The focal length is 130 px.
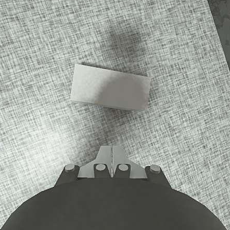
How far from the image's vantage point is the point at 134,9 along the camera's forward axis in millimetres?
237

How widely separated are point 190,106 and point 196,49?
0.368 ft

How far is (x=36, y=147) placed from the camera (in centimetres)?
20.6

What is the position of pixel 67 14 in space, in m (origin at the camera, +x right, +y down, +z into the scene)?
(-0.080, -0.169, 0.214)

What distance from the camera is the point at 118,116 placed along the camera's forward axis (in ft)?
0.764

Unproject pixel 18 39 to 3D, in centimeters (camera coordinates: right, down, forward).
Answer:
(-15.4, -12.1, 19.9)

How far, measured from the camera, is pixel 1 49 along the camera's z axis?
19.4 centimetres

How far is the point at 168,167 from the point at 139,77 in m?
0.176

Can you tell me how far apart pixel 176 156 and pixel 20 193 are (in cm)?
27.5

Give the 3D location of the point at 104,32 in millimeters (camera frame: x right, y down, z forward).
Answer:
(-19, -143, 226)

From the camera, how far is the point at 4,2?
0.638 feet

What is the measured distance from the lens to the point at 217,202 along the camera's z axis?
0.901 feet

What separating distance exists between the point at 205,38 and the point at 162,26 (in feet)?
0.302

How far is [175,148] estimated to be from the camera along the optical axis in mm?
255

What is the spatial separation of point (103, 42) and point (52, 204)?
24.7 cm

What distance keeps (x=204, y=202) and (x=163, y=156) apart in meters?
0.127

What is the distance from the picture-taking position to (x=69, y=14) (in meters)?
0.214

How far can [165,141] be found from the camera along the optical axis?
0.251 meters
